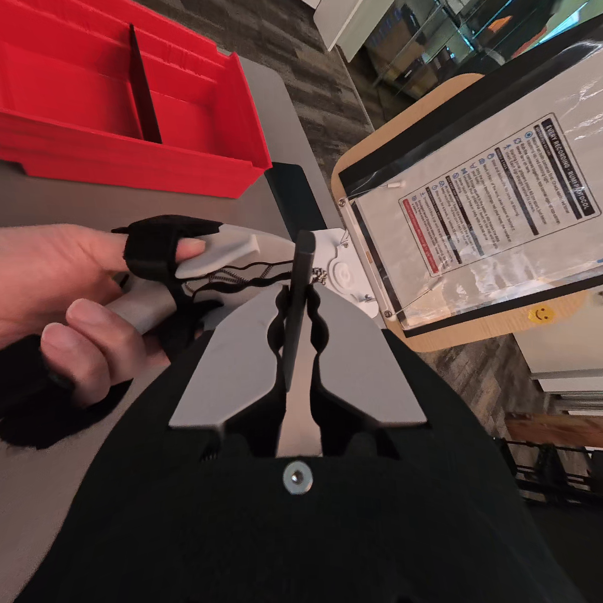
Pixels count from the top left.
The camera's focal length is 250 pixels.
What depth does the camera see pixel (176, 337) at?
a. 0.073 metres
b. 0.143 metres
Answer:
b
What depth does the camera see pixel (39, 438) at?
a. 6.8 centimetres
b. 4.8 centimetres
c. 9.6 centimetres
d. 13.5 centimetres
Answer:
c
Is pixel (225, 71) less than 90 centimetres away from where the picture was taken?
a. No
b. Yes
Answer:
b
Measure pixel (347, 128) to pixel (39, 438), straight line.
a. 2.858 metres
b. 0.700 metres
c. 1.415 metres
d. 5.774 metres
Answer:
a
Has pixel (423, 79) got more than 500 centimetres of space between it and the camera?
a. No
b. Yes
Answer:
a
